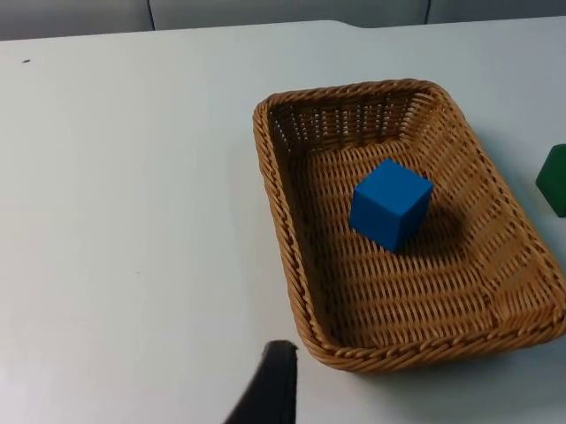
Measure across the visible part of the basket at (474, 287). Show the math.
True size ≈ 19.7 cm
Edges: (278, 242), (514, 200)
Apparent size = sqrt((514 - 278)^2 + (242 - 200)^2) = 240 px
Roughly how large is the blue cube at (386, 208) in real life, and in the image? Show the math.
True size ≈ 7.0 cm
Edges: (368, 238), (410, 170)
Apparent size = sqrt((410 - 368)^2 + (238 - 170)^2) = 80 px
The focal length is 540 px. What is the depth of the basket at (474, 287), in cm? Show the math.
Depth = focal length * true size / apparent size = 540 * 19.7 / 240 = 44.3 cm
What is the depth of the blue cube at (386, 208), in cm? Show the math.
Depth = focal length * true size / apparent size = 540 * 7.0 / 80 = 47.2 cm
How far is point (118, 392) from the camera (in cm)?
41.2
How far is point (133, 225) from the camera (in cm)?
51.8
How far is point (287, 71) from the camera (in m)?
0.681
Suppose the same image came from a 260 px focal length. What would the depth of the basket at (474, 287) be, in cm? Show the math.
Depth = focal length * true size / apparent size = 260 * 19.7 / 240 = 21.3 cm
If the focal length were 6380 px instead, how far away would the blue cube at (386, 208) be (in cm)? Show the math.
Depth = focal length * true size / apparent size = 6380 * 7.0 / 80 = 558.2 cm
